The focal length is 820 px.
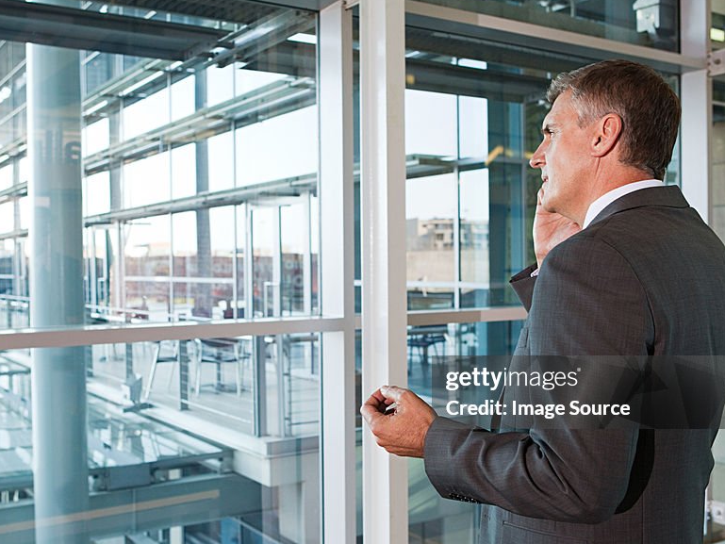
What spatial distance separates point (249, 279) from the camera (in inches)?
105

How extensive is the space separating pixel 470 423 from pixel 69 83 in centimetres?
165

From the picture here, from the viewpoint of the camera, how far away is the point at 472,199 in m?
3.14

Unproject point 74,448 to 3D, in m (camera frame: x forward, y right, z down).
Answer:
(2.41, -0.85, 0.52)

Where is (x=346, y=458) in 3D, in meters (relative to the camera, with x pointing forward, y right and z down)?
(2.69, -0.05, 0.61)

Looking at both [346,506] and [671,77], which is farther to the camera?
[671,77]

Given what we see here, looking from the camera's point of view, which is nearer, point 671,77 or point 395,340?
point 395,340

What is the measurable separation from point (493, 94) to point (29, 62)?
5.59 ft

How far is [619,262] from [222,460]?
1.79 m

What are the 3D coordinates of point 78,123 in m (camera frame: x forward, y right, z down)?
(2.41, -0.84, -0.44)

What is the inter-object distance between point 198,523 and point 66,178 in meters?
1.16

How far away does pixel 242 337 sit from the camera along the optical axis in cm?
266

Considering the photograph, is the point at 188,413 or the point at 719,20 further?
the point at 719,20

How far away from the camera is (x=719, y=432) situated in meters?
3.72

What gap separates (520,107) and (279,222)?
1169 mm

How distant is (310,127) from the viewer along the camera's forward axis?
2756mm

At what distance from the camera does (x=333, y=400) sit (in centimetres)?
272

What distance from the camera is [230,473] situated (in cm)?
267

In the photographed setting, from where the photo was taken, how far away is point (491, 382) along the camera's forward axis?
1.53 metres

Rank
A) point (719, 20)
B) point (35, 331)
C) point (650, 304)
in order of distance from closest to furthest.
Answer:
1. point (650, 304)
2. point (35, 331)
3. point (719, 20)

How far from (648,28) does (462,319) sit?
1570 mm

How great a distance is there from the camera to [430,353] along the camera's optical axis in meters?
2.96

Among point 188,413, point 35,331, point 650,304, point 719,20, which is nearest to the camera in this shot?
point 650,304
